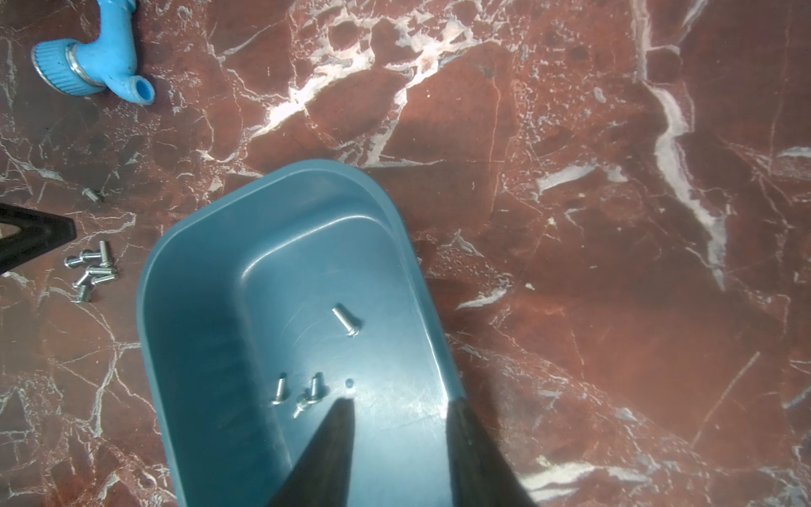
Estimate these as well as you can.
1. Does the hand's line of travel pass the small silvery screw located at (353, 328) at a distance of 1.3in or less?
No.
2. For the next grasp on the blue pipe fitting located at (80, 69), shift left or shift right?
From what I can see, left.
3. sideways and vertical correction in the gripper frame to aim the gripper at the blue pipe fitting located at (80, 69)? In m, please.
It's 0.265m to the left and 0.107m up.
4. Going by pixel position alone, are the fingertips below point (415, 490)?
No.
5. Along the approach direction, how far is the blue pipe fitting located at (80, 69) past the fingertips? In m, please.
About 0.206m, forward only.
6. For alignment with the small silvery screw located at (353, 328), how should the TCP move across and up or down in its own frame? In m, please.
Move 0.033m to the left and 0.047m down.
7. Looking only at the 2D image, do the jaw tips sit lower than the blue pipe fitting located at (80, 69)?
Yes.
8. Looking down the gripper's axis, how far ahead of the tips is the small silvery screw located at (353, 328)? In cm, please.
Looks like 9.3cm.
